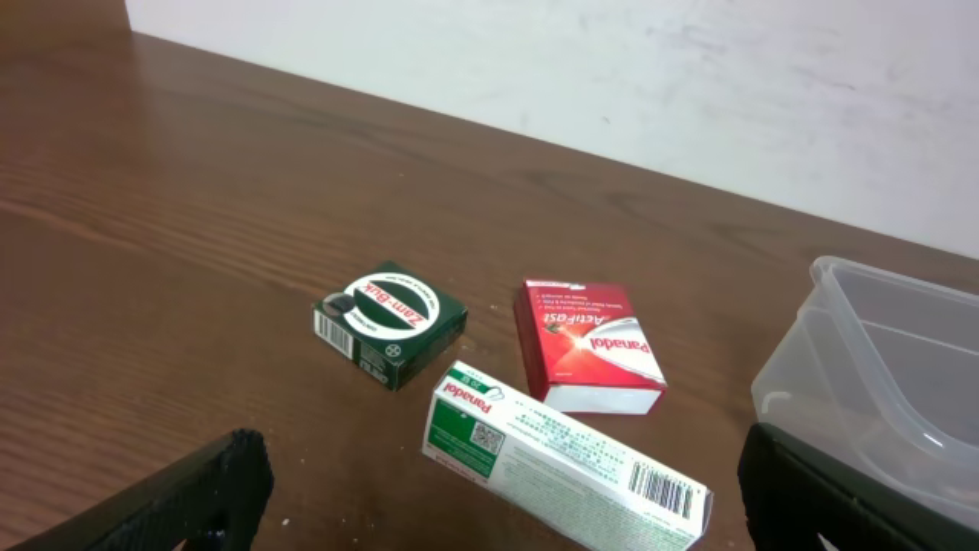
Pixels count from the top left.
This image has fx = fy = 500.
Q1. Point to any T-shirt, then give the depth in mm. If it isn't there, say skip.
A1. skip

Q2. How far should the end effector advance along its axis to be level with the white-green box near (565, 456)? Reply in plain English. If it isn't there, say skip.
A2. Something like 81 mm.

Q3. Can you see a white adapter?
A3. no

